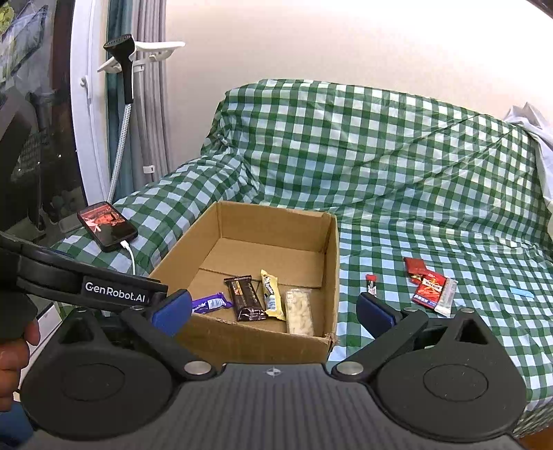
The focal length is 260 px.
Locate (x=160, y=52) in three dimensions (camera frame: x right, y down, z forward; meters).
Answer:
(-0.377, -0.595, 0.643)

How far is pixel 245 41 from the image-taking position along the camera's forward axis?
32.55 inches

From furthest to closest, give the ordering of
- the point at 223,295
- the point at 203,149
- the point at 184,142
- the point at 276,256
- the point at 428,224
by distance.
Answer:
1. the point at 184,142
2. the point at 203,149
3. the point at 428,224
4. the point at 276,256
5. the point at 223,295

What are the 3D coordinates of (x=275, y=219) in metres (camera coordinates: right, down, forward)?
(0.002, -0.027, 0.594)

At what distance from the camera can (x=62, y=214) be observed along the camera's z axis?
6.089ft

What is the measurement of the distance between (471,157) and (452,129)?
11.5 cm

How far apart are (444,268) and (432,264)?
0.129 ft

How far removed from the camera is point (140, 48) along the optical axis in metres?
0.602

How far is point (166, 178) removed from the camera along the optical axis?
2.073 ft

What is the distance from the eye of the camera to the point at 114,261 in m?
0.363

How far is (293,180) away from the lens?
2.731 feet

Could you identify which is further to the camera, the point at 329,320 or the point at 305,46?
the point at 305,46

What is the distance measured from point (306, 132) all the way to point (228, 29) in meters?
0.587

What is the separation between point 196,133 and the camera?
1.078 metres

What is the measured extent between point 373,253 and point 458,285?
0.251 meters

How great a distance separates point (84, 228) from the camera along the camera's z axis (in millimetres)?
392

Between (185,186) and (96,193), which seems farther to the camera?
(96,193)
